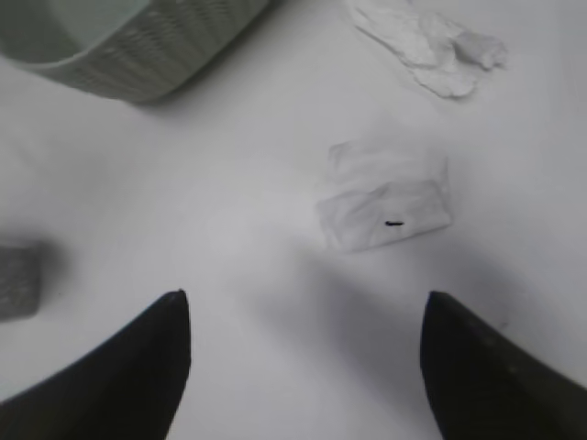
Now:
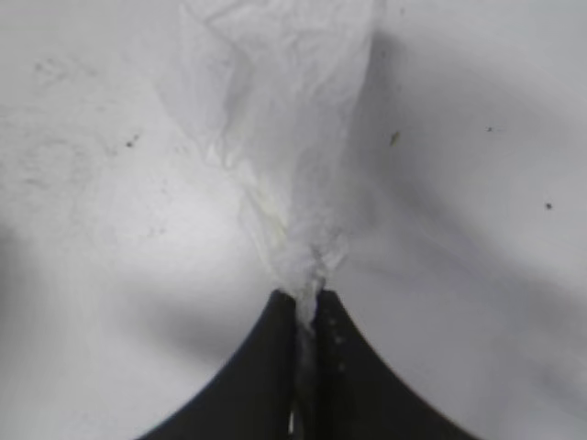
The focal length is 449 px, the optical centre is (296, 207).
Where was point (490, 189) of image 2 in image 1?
out of view
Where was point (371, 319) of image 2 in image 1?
out of view
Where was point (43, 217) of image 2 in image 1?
out of view
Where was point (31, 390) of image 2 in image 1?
out of view
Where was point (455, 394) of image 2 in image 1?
out of view
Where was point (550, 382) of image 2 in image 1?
out of view
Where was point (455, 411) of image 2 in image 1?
out of view
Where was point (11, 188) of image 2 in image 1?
out of view
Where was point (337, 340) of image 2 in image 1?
on the gripper
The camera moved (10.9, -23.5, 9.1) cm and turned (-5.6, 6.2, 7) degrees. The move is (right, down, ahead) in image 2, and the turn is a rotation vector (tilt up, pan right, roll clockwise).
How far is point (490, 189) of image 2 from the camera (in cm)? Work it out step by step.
Same point in image 1: out of view, so can't triangulate
Depth by eye ≈ 15.0 cm
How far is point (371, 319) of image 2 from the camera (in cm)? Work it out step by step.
Same point in image 1: out of view, so can't triangulate
Depth by eye ≈ 15.0 cm
